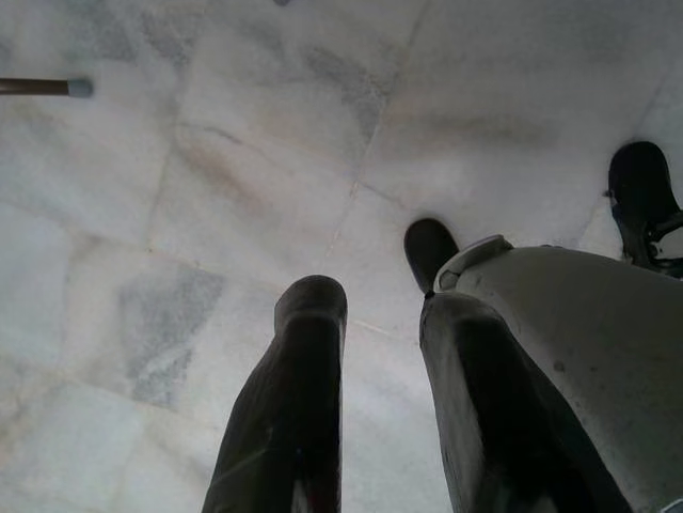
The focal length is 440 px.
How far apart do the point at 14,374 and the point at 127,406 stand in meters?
0.205

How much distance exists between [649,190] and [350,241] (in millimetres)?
392

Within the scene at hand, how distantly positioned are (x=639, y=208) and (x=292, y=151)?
18.24 inches

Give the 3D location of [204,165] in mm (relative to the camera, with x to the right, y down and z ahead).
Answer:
(-207, -131, 636)

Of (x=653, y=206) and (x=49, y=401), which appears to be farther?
(x=49, y=401)

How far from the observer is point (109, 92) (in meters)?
0.633

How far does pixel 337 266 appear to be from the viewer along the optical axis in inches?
25.12

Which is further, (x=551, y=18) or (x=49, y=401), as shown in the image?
(x=49, y=401)

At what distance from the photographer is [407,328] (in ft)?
2.107

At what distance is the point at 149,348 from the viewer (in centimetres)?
69.1

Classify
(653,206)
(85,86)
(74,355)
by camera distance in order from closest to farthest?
(653,206)
(85,86)
(74,355)

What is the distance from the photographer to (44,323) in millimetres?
706

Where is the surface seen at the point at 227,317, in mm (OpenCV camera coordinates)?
(-181, 98, 668)

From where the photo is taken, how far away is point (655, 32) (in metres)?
0.540

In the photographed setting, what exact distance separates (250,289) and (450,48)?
43.9 centimetres

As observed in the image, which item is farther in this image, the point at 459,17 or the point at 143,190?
the point at 143,190

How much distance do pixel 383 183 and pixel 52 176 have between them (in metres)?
0.507

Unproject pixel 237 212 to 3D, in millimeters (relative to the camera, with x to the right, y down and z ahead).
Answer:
(-159, -62, 641)

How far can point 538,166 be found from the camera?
0.589m

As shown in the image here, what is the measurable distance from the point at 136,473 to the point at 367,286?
51.6 centimetres

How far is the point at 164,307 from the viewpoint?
2.220ft

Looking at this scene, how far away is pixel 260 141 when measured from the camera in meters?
0.622

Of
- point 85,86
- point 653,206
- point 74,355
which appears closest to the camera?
point 653,206
